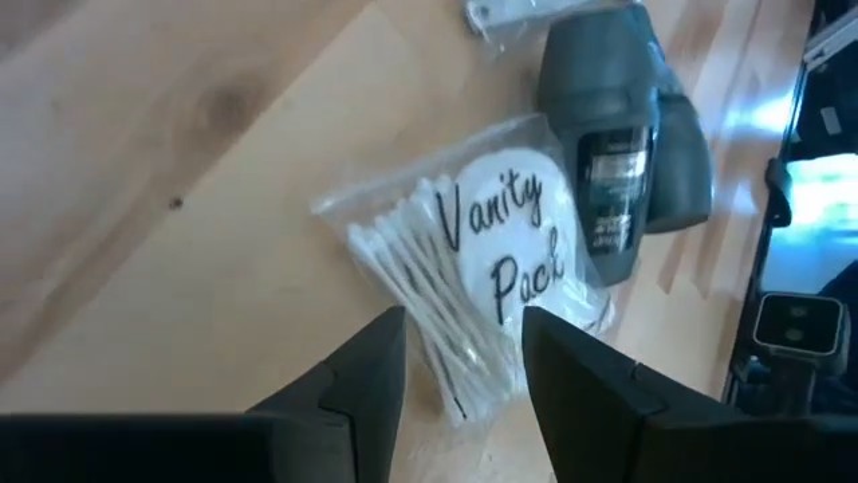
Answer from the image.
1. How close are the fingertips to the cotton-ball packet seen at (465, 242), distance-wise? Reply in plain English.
Measured from the fingertips, the cotton-ball packet seen at (465, 242) is 2.9 cm away.
